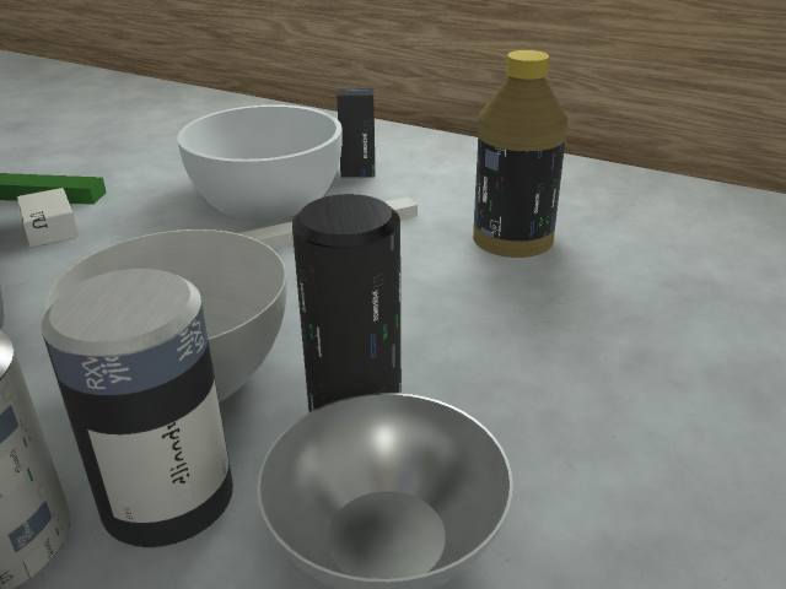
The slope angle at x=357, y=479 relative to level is 43°.
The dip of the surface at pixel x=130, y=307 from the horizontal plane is 0°.
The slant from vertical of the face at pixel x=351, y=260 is 0°.
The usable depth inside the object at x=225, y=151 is 5.9cm.
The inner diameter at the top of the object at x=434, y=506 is 11.2cm.
